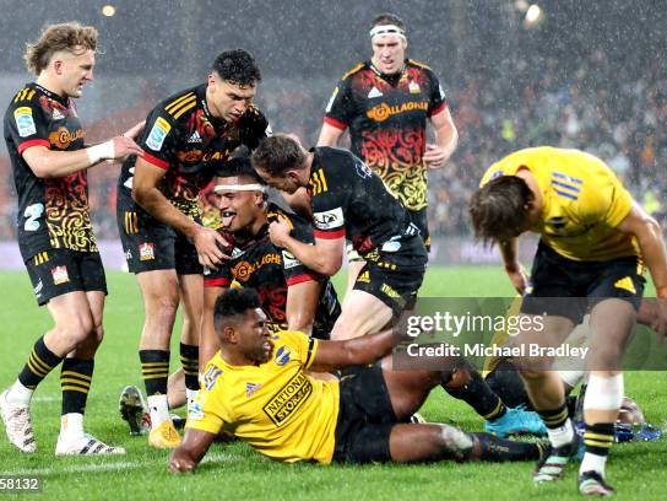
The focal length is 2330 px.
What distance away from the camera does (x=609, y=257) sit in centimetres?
1034

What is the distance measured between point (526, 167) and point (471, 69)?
141 ft

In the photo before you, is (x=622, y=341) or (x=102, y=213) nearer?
(x=622, y=341)

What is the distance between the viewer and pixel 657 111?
49995 mm

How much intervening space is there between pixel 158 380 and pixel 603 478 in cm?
486

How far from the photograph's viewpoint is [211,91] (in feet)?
45.9

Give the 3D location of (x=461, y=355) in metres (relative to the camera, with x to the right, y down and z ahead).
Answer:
(0.64, 0.53, 11.71)

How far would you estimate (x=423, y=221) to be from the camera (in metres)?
18.7

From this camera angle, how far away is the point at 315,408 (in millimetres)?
11133

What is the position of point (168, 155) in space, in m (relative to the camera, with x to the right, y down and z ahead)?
(-1.00, -0.57, 14.07)

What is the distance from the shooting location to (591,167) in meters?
9.79

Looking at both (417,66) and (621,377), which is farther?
(417,66)

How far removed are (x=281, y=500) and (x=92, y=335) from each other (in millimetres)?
3760

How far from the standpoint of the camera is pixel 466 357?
1228cm

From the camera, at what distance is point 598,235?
10.0 meters

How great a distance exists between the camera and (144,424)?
14.6 m

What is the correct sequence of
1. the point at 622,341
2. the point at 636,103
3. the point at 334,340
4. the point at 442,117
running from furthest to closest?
the point at 636,103
the point at 442,117
the point at 334,340
the point at 622,341

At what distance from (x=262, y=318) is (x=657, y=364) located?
7.50 metres

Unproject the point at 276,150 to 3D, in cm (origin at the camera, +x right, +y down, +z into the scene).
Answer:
(-30, -52, 1216)

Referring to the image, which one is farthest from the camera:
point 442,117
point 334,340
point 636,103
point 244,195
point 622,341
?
point 636,103

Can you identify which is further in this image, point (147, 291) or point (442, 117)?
point (442, 117)

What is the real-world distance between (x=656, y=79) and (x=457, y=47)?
4.75 metres

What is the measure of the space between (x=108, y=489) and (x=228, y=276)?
378 cm
